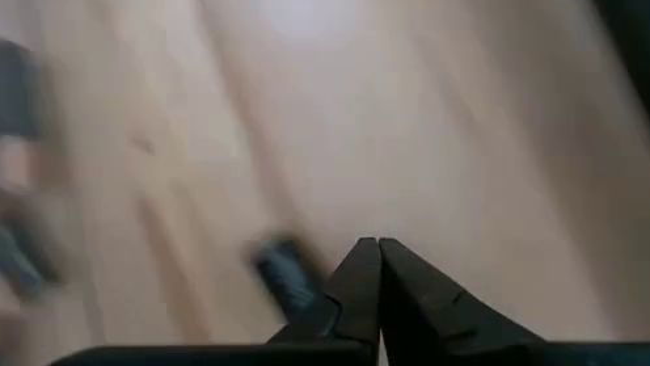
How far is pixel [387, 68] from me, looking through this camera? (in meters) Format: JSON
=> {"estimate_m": 0.114}
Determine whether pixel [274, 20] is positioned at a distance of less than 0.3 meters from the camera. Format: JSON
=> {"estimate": true}
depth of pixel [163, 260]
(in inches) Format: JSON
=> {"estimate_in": 5.3}
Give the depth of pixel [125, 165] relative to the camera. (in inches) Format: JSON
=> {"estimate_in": 5.5}
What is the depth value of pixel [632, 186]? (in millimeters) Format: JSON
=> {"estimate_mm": 95}
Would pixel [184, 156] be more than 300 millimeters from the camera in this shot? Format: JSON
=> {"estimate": false}
